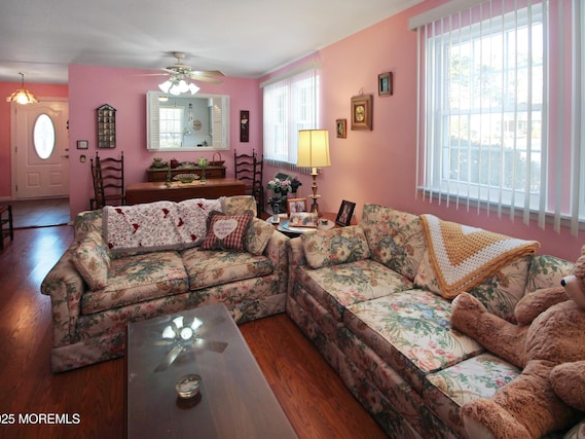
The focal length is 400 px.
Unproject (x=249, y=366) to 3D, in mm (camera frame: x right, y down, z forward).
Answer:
(-186, 637, 1737)

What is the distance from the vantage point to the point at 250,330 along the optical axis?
2.85 metres

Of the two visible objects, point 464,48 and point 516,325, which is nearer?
point 516,325

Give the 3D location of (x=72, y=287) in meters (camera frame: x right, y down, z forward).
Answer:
(-1.26, 0.39, 2.34)

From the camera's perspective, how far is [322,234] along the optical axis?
2883mm

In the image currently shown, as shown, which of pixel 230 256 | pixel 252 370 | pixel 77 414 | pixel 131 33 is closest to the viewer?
pixel 252 370

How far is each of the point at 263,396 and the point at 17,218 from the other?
681 centimetres

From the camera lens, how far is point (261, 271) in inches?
117

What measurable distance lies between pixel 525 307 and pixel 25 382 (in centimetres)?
262

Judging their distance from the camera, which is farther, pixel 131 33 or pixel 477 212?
pixel 131 33

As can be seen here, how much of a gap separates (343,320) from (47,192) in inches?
334

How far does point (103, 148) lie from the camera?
611 centimetres

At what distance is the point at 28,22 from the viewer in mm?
3794

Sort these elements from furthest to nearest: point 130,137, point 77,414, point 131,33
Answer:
1. point 130,137
2. point 131,33
3. point 77,414

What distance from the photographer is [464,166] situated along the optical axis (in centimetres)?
269

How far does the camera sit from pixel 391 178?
3.46m

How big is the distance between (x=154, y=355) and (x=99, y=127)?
5.16 m

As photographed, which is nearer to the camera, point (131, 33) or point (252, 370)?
point (252, 370)

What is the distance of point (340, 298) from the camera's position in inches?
91.0

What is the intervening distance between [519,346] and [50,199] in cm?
918

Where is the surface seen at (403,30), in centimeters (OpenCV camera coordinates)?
(90, -152, 319)

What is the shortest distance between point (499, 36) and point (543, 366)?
1.92 metres

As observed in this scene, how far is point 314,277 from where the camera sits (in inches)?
105
